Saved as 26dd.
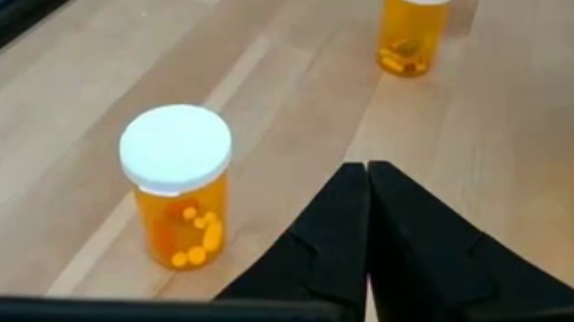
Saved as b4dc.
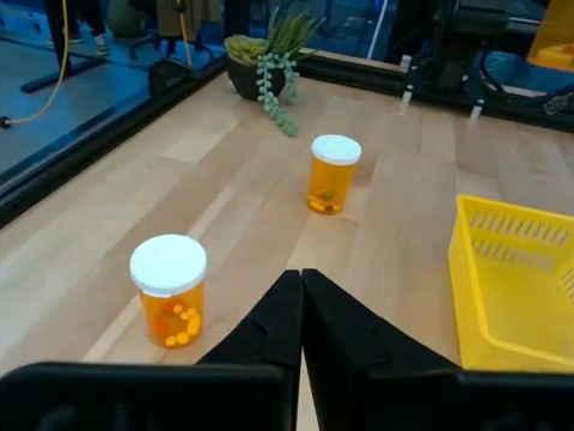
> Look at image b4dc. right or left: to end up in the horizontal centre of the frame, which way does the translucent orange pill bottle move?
right
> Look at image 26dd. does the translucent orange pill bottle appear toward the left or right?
left
